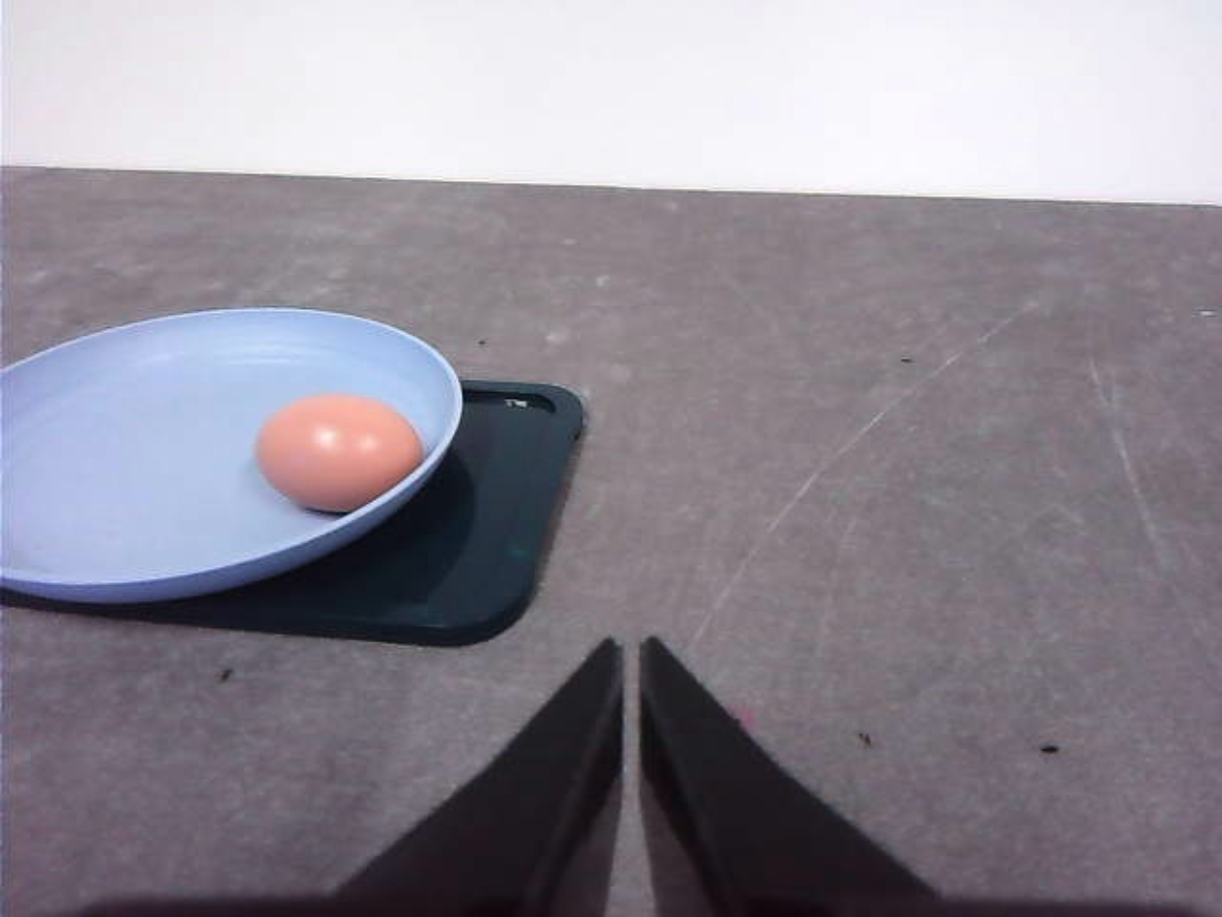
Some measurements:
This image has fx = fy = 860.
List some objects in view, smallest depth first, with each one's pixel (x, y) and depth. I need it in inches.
1. orange egg-shaped object: [323, 451]; 11.9 in
2. black tray: [459, 564]; 12.1 in
3. light blue plate: [130, 472]; 13.5 in

